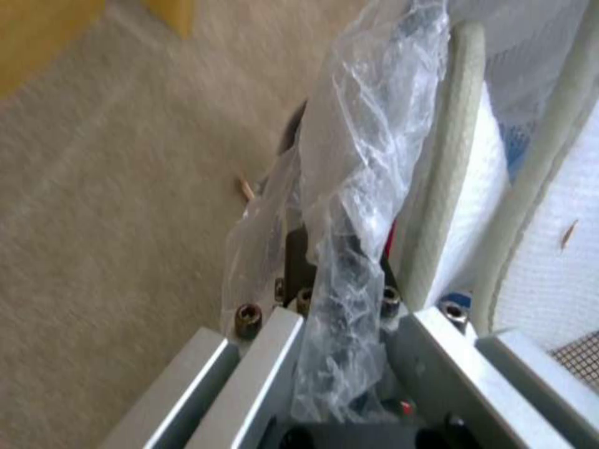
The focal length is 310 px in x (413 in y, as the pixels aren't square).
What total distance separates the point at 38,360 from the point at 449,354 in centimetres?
48.4

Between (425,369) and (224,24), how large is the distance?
2.425 feet

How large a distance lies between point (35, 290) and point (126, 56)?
332mm

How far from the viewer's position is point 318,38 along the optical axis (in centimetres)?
82.3

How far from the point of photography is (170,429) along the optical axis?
0.066 meters

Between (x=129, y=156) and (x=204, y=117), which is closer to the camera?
(x=129, y=156)

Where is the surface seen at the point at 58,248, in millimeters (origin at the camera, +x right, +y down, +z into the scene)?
(-329, 22, 414)

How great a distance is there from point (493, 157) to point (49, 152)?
1.805 ft

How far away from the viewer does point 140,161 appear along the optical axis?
50.0 cm

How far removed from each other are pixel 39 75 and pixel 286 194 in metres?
0.532

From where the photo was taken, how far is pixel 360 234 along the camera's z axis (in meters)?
0.104

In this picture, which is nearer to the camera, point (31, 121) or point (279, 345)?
point (279, 345)

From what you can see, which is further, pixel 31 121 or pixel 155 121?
pixel 155 121

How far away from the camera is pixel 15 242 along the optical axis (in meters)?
0.395

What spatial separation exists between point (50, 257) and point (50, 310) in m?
0.054

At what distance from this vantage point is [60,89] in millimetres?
473

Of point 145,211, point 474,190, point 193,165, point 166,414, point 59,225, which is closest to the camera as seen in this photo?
point 166,414

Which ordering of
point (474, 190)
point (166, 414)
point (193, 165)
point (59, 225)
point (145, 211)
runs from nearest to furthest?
point (166, 414), point (474, 190), point (59, 225), point (145, 211), point (193, 165)

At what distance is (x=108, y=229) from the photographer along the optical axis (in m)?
0.450

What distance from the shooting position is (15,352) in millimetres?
371

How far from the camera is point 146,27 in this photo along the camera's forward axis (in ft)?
1.907

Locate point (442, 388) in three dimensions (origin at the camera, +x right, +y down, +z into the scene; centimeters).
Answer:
(3.9, 3.3, 8.2)

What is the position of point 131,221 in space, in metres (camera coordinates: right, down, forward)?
(-0.256, -0.007, 0.468)
